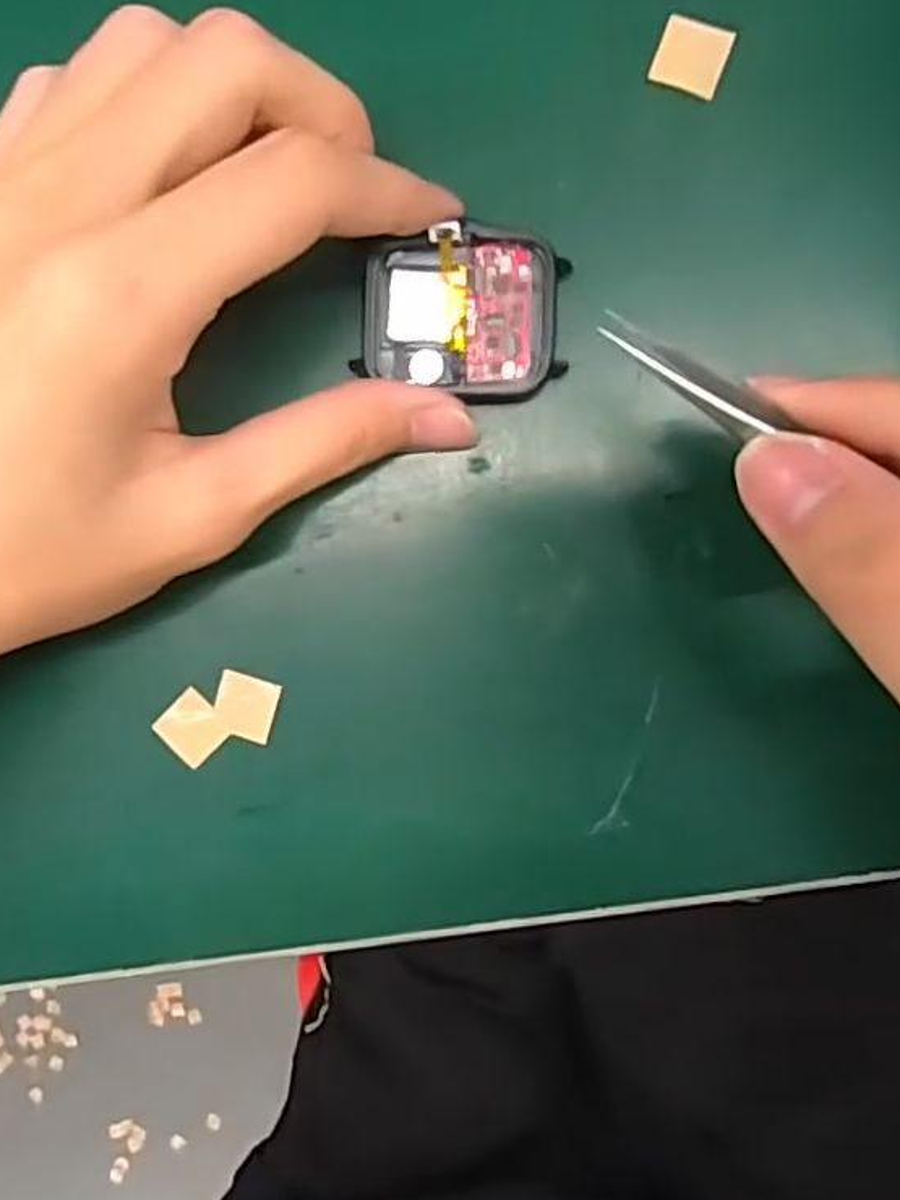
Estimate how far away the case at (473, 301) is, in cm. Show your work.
Edge pixels: (362, 313), (556, 313)
True size: about 4.4 cm
Size in pixels = 556 - 362 = 194 px
Focal length: about 900 px
Depth = focal length * true size / size in pixels = 900 * 4.4 / 194 = 20.4 cm
